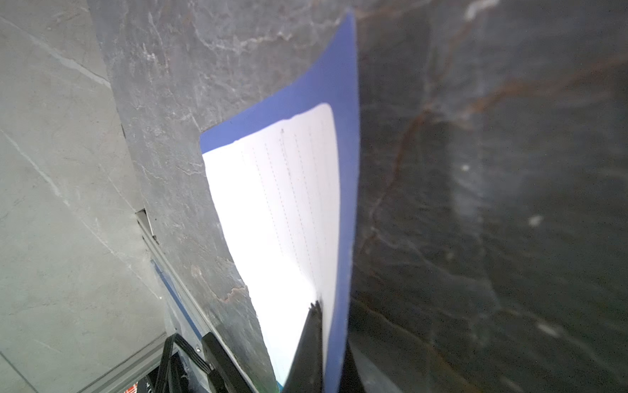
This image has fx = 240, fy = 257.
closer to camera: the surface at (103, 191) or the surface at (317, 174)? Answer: the surface at (317, 174)
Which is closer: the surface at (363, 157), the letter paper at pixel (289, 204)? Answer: the surface at (363, 157)
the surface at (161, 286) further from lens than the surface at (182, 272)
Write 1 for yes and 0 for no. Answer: 1
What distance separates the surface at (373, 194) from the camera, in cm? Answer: ~6.5 cm
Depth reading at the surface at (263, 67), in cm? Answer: ~7.8 cm
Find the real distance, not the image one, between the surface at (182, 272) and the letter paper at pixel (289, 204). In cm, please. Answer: ~23.5 cm
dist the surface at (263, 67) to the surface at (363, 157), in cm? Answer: ~4.5 cm
